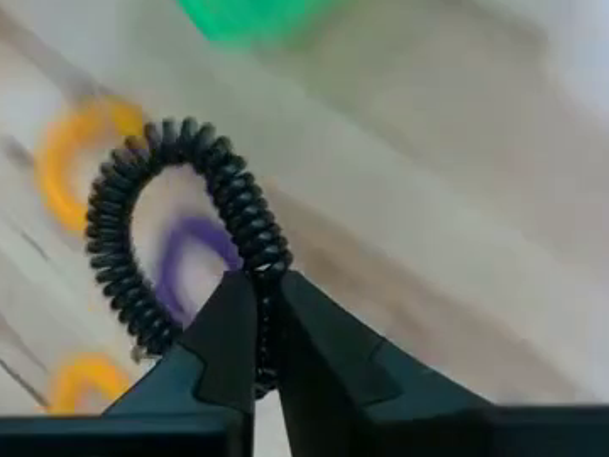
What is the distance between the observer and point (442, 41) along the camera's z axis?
0.200 metres

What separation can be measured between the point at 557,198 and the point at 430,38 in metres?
0.069

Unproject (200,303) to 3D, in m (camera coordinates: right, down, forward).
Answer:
(-0.042, 0.030, 0.217)

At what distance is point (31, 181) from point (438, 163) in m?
0.170

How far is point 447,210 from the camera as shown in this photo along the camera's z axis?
0.663 feet

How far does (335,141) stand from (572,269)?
0.293 ft

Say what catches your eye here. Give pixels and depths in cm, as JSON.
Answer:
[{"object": "black spring keychain", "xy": [170, 219], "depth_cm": 21.9}]

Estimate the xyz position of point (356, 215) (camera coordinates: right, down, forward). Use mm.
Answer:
(18, -5, 207)

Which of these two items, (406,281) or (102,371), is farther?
(102,371)

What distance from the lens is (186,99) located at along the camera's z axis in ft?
0.710

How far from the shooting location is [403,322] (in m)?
0.206

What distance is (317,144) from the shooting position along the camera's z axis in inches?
8.20

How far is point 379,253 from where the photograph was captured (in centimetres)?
20.6

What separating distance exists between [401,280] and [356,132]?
56 mm

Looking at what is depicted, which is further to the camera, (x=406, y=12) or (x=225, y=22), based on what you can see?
(x=406, y=12)

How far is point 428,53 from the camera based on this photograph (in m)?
0.201

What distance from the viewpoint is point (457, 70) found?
0.199m
